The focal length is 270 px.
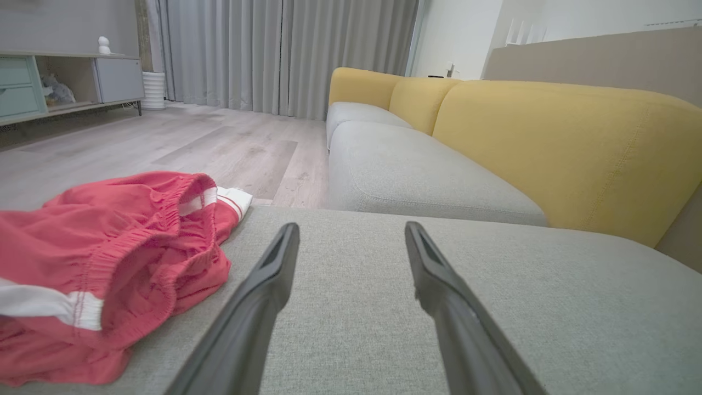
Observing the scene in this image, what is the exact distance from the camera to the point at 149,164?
1.437 meters

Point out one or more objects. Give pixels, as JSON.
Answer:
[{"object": "low cabinet", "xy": [54, 82]}]

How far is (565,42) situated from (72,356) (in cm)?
168.9

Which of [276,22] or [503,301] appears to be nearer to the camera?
[503,301]

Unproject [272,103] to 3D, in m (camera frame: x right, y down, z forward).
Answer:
(-1.009, -1.349, 3.397)

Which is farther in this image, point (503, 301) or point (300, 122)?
point (300, 122)

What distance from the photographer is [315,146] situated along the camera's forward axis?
227.1 cm

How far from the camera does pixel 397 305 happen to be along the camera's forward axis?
26.1 centimetres

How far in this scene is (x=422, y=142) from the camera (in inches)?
46.40

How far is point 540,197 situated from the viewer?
793 mm

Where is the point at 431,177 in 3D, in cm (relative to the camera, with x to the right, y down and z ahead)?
(22.1, -8.9, 74.3)

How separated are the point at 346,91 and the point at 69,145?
216.4 centimetres

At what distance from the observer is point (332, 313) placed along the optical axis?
24.3 centimetres

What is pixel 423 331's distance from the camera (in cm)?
23.8

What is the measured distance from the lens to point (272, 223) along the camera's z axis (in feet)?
1.249

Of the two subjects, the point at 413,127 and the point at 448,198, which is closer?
the point at 448,198

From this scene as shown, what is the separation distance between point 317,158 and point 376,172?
1.315 meters

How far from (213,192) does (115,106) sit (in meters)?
3.174
